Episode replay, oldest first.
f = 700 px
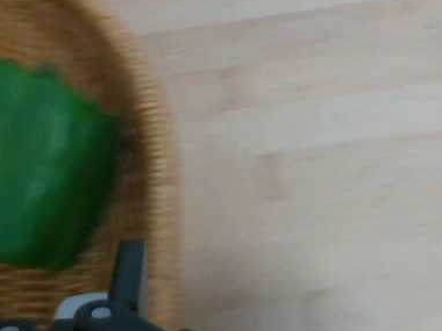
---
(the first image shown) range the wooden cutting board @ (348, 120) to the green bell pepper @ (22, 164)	155 mm.
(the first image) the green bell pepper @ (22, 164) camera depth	263 mm.
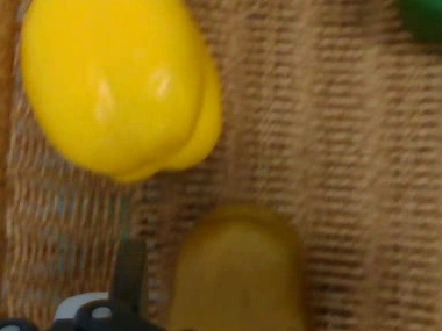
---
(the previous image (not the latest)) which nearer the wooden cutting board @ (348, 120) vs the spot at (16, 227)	The spot at (16, 227).
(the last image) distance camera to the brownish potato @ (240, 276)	237 mm.
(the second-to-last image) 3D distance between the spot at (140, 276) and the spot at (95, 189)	142 mm.
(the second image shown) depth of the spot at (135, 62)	242 mm.
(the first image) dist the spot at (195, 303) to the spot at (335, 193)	82 mm.
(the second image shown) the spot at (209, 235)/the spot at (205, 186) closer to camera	The spot at (209, 235).
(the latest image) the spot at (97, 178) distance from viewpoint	293 mm.
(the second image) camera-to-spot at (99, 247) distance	290 mm.
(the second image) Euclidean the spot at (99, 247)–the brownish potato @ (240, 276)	78 mm.
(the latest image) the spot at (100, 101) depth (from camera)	241 mm.
